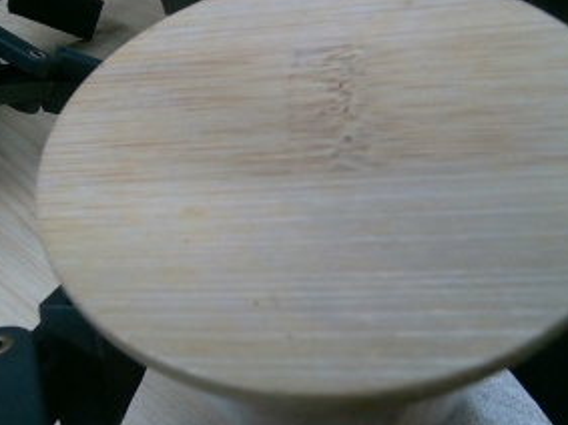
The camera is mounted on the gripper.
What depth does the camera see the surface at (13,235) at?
The z-distance from the camera to the surface at (13,235) is 159 millimetres.
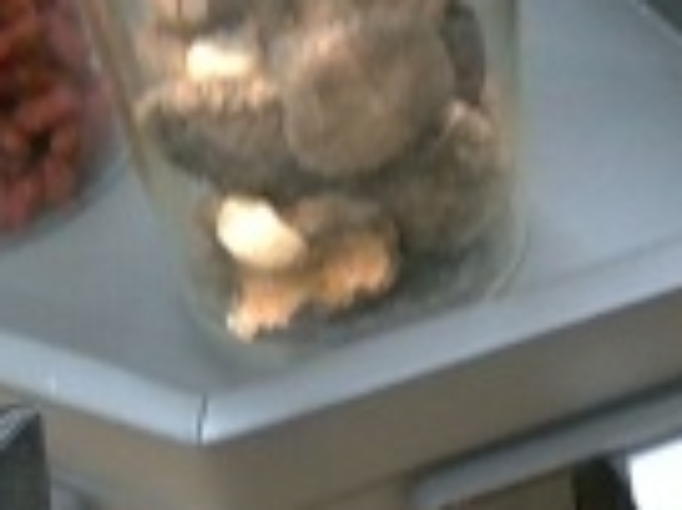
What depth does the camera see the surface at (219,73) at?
The z-distance from the camera to the surface at (219,73) is 152 millimetres.
